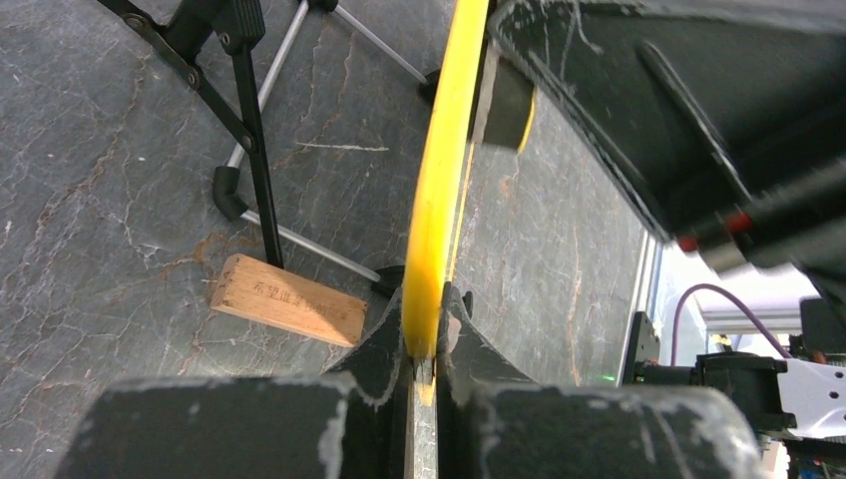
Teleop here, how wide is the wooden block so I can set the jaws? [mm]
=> 25 mm
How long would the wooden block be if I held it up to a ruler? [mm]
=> 75 mm
